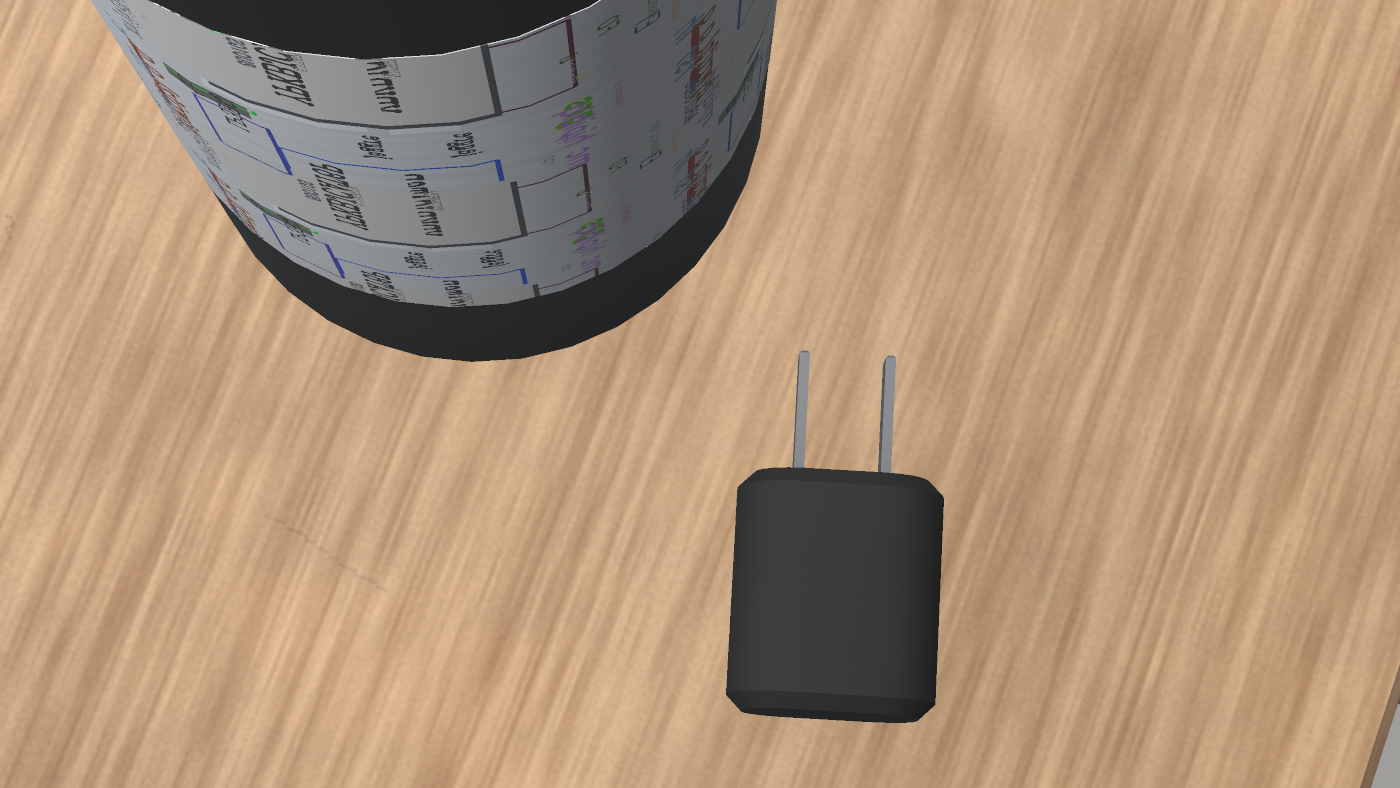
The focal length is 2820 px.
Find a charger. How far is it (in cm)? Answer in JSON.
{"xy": [836, 585], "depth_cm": 40.1}
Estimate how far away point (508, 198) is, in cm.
33.6
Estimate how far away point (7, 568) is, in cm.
42.3
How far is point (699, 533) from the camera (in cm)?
42.5
